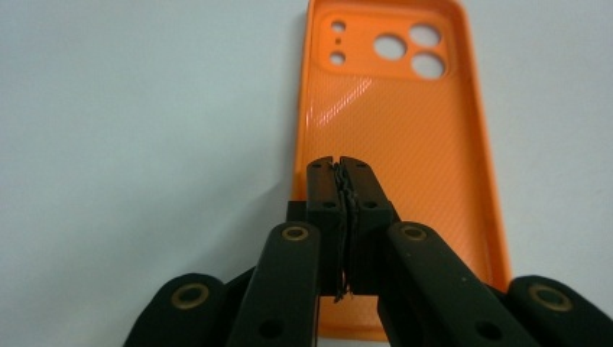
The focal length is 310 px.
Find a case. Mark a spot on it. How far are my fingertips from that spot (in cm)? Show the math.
Where the fingertips would meet: at (335, 192), depth ≈ 11.2 cm
Case: at (405, 145), depth ≈ 13.1 cm
Ahead = object depth − fingertip depth = 13.1 − 11.2 = 1.9 cm
Right of the fingertips ≈ 3.1 cm
Down from the fingertips ≈ -1.9 cm
Distance = √(ahead² + right² + down²) = √(1.9² + 3.1² + (-1.9)²) = 4.1 cm
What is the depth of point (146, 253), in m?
0.111
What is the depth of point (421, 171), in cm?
12.7
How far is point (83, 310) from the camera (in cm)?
10.3
